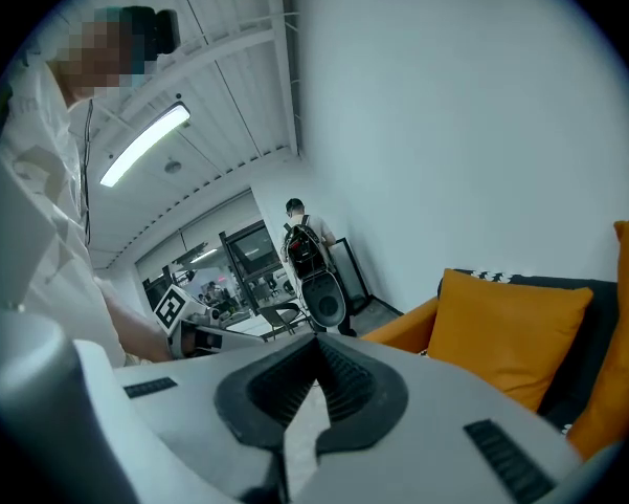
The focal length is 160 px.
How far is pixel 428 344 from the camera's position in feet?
1.838

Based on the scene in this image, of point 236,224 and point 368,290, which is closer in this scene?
point 368,290

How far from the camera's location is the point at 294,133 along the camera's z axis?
1920 mm

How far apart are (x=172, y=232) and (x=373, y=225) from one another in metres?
3.257

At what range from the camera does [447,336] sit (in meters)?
0.423

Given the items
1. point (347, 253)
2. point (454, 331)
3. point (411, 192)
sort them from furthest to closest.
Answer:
point (347, 253) → point (411, 192) → point (454, 331)

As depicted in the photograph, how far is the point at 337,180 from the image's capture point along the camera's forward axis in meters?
1.595

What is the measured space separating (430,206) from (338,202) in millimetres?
1330

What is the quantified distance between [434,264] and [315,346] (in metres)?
0.927

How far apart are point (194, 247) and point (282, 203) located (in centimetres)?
180.9

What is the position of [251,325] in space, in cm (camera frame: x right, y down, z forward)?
(-104.7, 121.6, 243.2)

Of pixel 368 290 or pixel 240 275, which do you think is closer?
pixel 368 290

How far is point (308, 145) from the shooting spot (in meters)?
1.932

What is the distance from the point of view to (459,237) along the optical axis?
525mm

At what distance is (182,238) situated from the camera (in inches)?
97.59

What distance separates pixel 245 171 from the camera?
2376 mm

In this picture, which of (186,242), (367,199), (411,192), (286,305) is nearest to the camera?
(411,192)

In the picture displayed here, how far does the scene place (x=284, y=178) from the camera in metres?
2.405

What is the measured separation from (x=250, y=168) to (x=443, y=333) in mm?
2987

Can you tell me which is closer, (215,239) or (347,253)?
(347,253)

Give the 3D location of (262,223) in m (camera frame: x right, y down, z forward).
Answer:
(-0.865, -0.465, 2.549)

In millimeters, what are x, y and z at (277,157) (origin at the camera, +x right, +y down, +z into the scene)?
(-616, -1564, 2400)

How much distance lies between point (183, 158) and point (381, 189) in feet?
7.716
